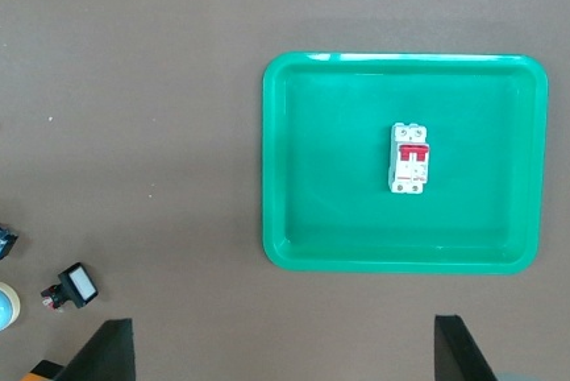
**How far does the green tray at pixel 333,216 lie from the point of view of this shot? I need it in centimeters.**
Roughly 64.5 centimeters from the viewpoint.

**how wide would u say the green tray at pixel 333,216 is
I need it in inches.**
Roughly 13.1 inches.

